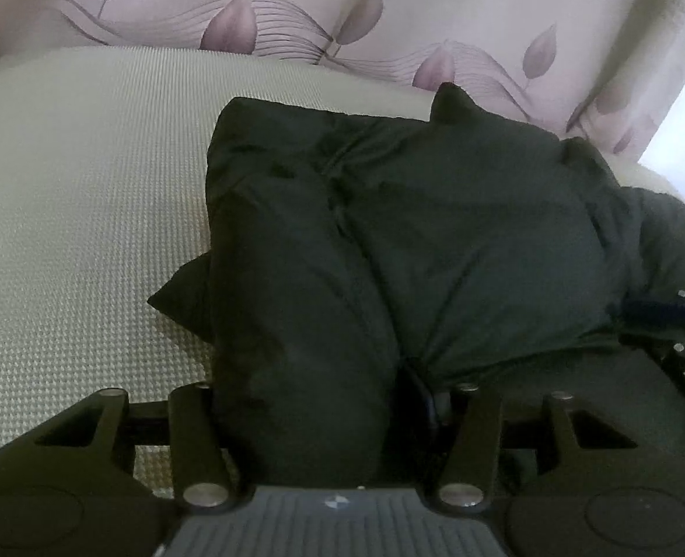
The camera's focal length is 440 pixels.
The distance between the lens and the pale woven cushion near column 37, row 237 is 18 centimeters.
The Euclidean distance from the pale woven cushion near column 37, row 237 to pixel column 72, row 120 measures 11 centimeters.
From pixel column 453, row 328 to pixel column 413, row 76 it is 39 centimeters.
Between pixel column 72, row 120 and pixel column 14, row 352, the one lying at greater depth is pixel column 72, row 120.
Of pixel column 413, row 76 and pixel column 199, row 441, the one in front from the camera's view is pixel column 199, row 441.
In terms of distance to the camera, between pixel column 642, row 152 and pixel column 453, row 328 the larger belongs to pixel column 642, row 152.
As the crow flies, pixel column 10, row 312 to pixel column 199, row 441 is 14 centimeters.
